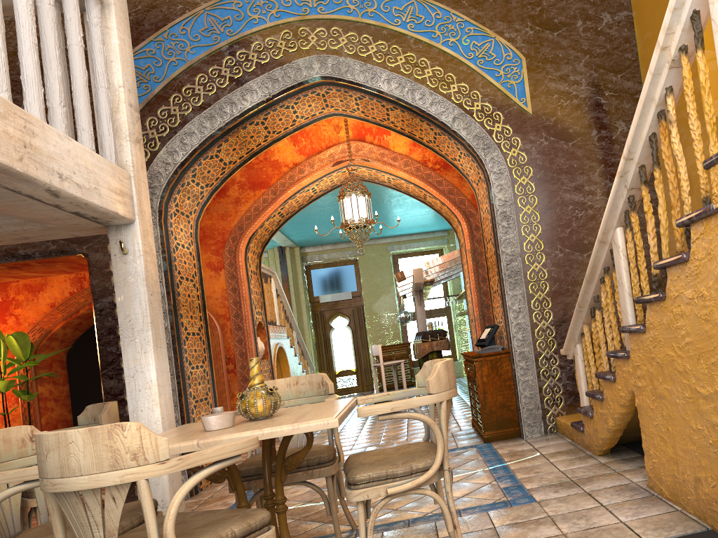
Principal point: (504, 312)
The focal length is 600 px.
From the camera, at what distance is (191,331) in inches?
271

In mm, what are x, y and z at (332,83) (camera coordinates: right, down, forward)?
(-1998, -2617, 6848)

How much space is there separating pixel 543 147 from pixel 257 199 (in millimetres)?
5115

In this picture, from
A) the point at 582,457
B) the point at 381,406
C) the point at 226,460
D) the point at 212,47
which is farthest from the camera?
the point at 212,47

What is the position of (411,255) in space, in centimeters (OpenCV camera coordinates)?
(-275, -169, 1785)

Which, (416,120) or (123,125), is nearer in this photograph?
(123,125)

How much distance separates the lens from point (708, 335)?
10.4 ft

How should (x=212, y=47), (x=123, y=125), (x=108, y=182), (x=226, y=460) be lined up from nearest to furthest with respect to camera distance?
(x=226, y=460), (x=108, y=182), (x=123, y=125), (x=212, y=47)

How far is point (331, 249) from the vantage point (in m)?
17.4

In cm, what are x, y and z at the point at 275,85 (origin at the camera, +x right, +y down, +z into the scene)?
(-255, -250, 657)

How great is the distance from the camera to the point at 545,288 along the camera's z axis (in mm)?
7036

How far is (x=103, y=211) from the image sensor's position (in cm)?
398

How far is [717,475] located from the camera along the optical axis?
128 inches

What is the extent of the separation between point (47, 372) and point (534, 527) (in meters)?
9.14

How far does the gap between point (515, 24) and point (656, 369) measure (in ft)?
16.7

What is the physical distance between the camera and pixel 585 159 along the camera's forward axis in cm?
718

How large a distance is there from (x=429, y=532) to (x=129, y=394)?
7.96ft

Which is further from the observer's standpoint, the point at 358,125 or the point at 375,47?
the point at 358,125

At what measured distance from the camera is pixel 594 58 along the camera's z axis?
7262 millimetres

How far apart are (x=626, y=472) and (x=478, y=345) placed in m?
3.22

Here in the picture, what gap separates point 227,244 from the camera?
31.3ft

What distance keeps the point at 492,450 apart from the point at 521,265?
6.90 ft

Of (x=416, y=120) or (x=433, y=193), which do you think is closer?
(x=416, y=120)
